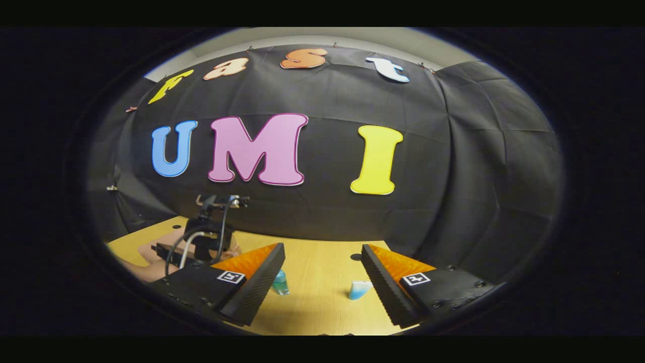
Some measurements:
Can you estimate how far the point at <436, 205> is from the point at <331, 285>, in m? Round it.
0.57 m
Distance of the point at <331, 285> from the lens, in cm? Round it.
35 cm
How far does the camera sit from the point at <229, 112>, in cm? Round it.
39 cm
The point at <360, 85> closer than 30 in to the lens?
Yes
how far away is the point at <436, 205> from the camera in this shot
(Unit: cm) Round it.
54 cm
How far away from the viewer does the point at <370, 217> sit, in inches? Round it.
21 in
